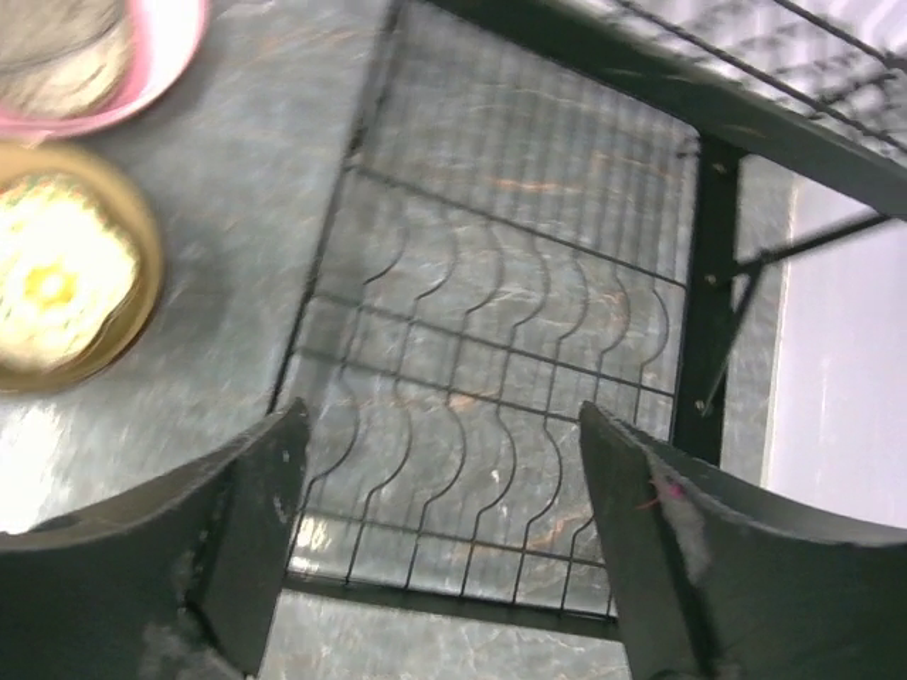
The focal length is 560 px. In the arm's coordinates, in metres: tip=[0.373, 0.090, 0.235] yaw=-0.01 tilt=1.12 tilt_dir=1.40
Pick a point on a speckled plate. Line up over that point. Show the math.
Speckled plate: at (118, 194)
Where the gripper would land: (339, 449)
Gap right in the image ≈ -0.127 m
Gap up in the image ≈ 0.126 m
Image right, in the arm's axes = (cos(yaw), sin(yaw)) = (cos(-0.01), sin(-0.01)) = (1.000, -0.010)
Image up, in the arm's axes = (-sin(yaw), cos(yaw)) = (0.010, 1.000)
Move = gap right · image right + gap up · image up = -0.127 · (1.000, -0.010) + 0.126 · (0.010, 1.000) = (-0.126, 0.127) m
Goal = tip + move = (0.373, 0.090) + (-0.126, 0.127) = (0.247, 0.217) m
Length of the move = √((-0.126)² + 0.127²) = 0.179 m
Lined up before moving (within 0.02 m)? 0.179 ≥ 0.02, so no
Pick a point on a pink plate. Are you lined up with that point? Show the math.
Pink plate: at (167, 27)
Where the gripper would land: (339, 449)
Gap right in the image ≈ -0.124 m
Gap up in the image ≈ 0.263 m
Image right, in the arm's axes = (cos(yaw), sin(yaw)) = (cos(-0.01), sin(-0.01)) = (1.000, -0.010)
Image up, in the arm's axes = (-sin(yaw), cos(yaw)) = (0.010, 1.000)
Move = gap right · image right + gap up · image up = -0.124 · (1.000, -0.010) + 0.263 · (0.010, 1.000) = (-0.121, 0.264) m
Goal = tip + move = (0.373, 0.090) + (-0.121, 0.264) = (0.252, 0.354) m
Length of the move = √((-0.121)² + 0.264²) = 0.290 m
Lined up (within 0.02 m)? 0.290 ≥ 0.02, so no
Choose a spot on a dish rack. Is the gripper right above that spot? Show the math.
Dish rack: at (527, 258)
Where the gripper would land: (339, 449)
Gap right in the image ≈ 0.132 m
Gap up in the image ≈ 0.140 m
Image right, in the arm's axes = (cos(yaw), sin(yaw)) = (cos(-0.01), sin(-0.01)) = (1.000, -0.010)
Image up, in the arm's axes = (-sin(yaw), cos(yaw)) = (0.010, 1.000)
Move = gap right · image right + gap up · image up = 0.132 · (1.000, -0.010) + 0.140 · (0.010, 1.000) = (0.133, 0.139) m
Goal = tip + move = (0.373, 0.090) + (0.133, 0.139) = (0.506, 0.229) m
Length of the move = √(0.133² + 0.139²) = 0.192 m
Lined up (within 0.02 m)? 0.192 ≥ 0.02, so no
